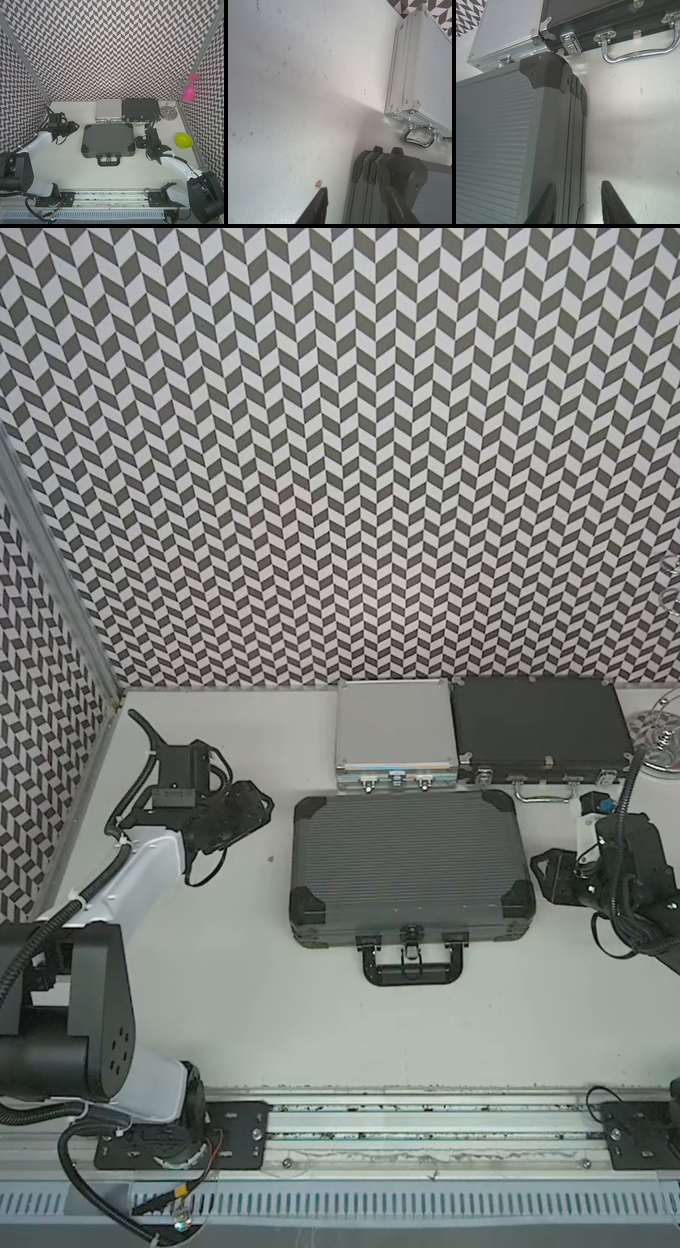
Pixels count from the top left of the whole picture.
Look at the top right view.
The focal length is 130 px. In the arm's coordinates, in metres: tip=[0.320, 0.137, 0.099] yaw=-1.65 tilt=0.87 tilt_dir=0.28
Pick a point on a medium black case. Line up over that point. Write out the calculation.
Medium black case: pixel (615, 15)
Where the gripper would land: (589, 175)
Offset right in the picture ≈ 0.057 m
Offset up in the picture ≈ 0.194 m
Picture right, in the arm's axes = (cos(yaw), sin(yaw)) = (cos(-1.65), sin(-1.65)) = (-0.079, -0.997)
Picture up, in the arm's axes = (-sin(yaw), cos(yaw)) = (0.997, -0.079)
Move = offset right × picture right + offset up × picture up = 0.057 × (-0.079, -0.997) + 0.194 × (0.997, -0.079) = (0.189, -0.072) m
Goal = tip + move = (0.320, 0.137) + (0.189, -0.072) = (0.509, 0.065) m
Length of the move = √(0.189² + (-0.072)²) = 0.202 m
Lined up before moving (within 0.02 m)? 0.202 ≥ 0.02, so no
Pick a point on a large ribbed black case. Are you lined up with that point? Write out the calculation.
Large ribbed black case: pixel (469, 145)
Where the gripper would land: (589, 175)
Offset right in the picture ≈ -0.124 m
Offset up in the picture ≈ 0.033 m
Picture right, in the arm's axes = (cos(yaw), sin(yaw)) = (cos(-1.65), sin(-1.65)) = (-0.079, -0.997)
Picture up, in the arm's axes = (-sin(yaw), cos(yaw)) = (0.997, -0.079)
Move = offset right × picture right + offset up × picture up = -0.124 × (-0.079, -0.997) + 0.033 × (0.997, -0.079) = (0.043, 0.121) m
Goal = tip + move = (0.320, 0.137) + (0.043, 0.121) = (0.363, 0.258) m
Length of the move = √(0.043² + 0.121²) = 0.128 m
Lined up (within 0.02 m)? 0.128 ≥ 0.02, so no
